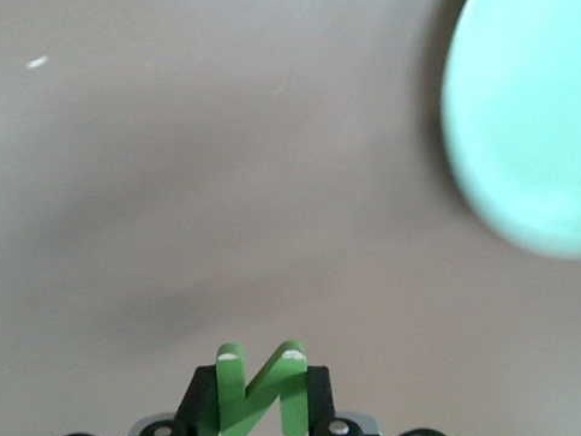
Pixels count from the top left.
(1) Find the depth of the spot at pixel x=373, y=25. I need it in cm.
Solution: The depth is 23.5 cm.
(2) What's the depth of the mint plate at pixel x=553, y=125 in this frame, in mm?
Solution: About 259 mm from the camera.
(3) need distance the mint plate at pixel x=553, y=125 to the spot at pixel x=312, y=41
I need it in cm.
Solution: Close to 14.4 cm.
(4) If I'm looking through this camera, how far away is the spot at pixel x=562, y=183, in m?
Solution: Roughly 0.271 m from the viewpoint.
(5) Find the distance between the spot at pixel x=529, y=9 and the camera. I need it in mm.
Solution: I'd say 237 mm.
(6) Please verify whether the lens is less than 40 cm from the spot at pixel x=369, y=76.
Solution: Yes
